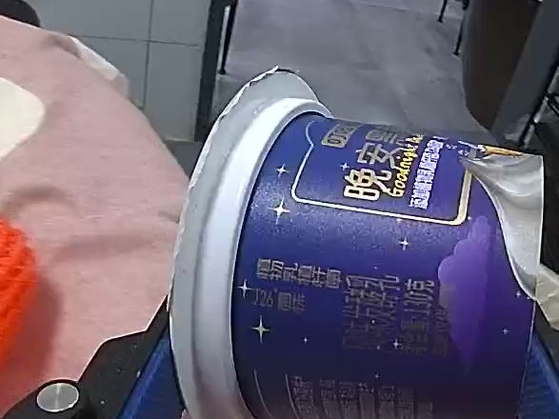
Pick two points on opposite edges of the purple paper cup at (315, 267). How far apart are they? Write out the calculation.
Physical size ≈ 5.8 cm
Opposite edges: (176, 254), (533, 288)
Apparent size = √((533 − 176)² + (288 − 254)²) = 359 px
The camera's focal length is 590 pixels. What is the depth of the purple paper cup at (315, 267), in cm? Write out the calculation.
Distance = focal length × physical size / apparent size = 590 × 5.8 / 359 = 9.5 cm
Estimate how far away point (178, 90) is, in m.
1.425
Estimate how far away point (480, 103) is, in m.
2.260
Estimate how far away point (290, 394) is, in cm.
9.4
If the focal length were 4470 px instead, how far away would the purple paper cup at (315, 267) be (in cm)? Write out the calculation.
Distance = focal length × physical size / apparent size = 4470 × 5.8 / 359 = 72.2 cm
